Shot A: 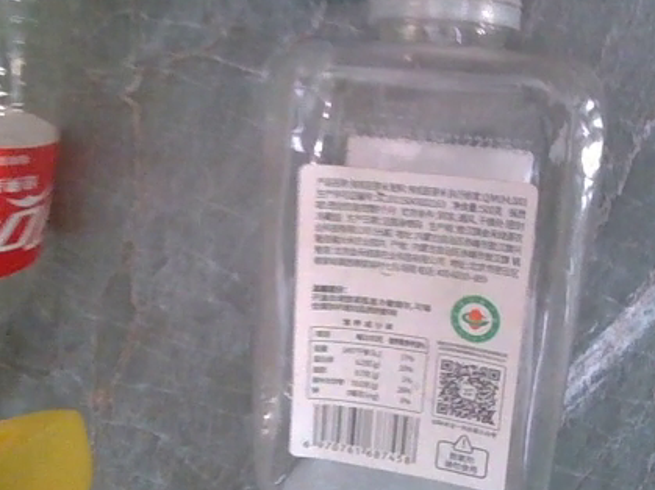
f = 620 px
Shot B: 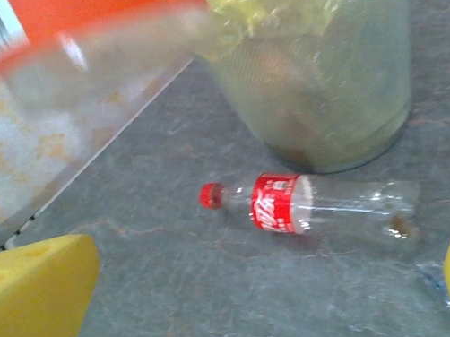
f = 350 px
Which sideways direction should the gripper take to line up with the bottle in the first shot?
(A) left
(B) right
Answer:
(B) right
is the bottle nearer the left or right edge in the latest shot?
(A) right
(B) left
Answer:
(A) right
